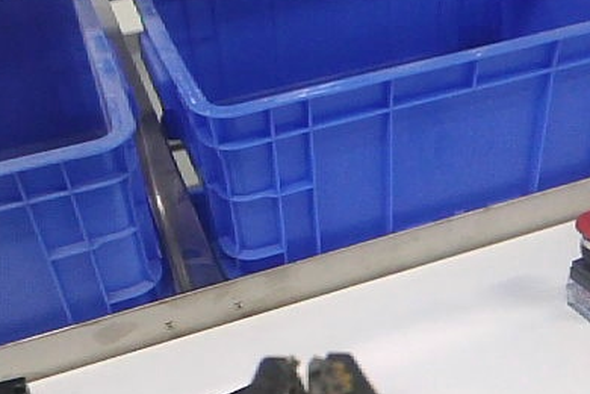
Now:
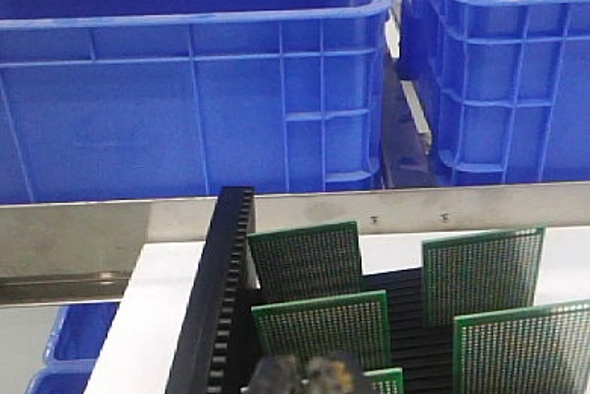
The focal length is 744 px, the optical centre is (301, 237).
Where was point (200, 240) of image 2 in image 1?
out of view
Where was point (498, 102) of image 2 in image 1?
[263, 193]
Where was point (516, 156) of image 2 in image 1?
[293, 232]
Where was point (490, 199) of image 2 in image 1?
[278, 278]
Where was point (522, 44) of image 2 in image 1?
[273, 142]
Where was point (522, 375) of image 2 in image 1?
out of view
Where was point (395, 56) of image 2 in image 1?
[159, 114]
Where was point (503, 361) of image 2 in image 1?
out of view
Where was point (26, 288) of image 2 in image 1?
out of view
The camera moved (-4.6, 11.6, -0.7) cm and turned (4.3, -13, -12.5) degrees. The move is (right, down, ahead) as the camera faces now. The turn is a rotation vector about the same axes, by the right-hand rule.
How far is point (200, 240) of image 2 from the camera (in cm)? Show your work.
In image 1: out of view, so can't triangulate
Depth ≈ 59.6 cm
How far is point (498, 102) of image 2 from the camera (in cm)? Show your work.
In image 1: (263, 193)
Lens distortion: small
Without the rotation = (263, 193) rotated by (-4.3, 13, 12.5) degrees = (436, 260)
Shift in y = 260 - 102 = 158 px
Pixels from centre = 260 - 237 = 23 px
Depth = (focal length · move down - pixels from centre · move ahead) / shift = (744 · 11.6 - 23 · (-0.7)) / 158 = (8630.4 - (-16.1)) / 158 = 8646.5 / 158 = 54.7 cm
